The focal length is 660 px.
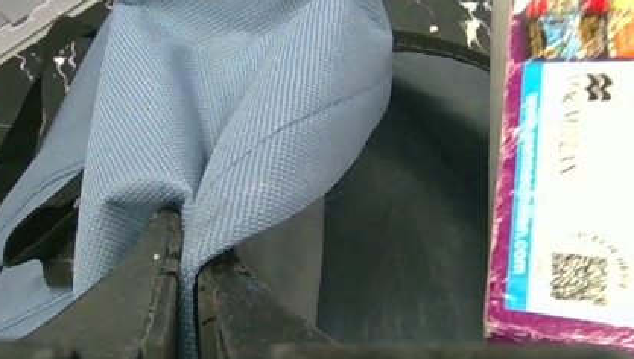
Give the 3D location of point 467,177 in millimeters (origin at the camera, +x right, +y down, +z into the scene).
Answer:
(72, -2, 341)

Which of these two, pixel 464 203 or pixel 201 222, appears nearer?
pixel 201 222

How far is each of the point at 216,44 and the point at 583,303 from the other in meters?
0.11

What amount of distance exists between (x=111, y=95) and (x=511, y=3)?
0.382ft

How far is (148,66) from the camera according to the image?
0.15 m

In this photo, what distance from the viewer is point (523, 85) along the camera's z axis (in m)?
0.19

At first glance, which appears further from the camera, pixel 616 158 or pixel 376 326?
pixel 376 326

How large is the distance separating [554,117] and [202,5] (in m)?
0.10

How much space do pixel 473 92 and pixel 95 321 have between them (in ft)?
0.92

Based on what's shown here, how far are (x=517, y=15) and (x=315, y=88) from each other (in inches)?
3.32

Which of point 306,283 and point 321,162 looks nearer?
point 321,162

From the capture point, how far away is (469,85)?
33.6 cm

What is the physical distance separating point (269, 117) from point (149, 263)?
0.04 meters

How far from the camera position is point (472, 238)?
13.31 inches

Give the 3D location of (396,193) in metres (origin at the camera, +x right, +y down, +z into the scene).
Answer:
(0.039, 0.007, 0.355)

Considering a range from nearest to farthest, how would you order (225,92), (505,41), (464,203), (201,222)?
(201,222), (225,92), (505,41), (464,203)

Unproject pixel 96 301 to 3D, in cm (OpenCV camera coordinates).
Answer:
(-3.1, 1.7, 8.9)

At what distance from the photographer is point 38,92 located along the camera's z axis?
1.672 ft

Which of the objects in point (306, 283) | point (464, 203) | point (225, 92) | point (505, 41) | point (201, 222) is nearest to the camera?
point (201, 222)

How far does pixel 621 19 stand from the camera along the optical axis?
186mm

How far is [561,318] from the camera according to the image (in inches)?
6.60

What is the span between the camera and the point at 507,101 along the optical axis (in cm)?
18.8

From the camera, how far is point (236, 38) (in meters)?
0.16
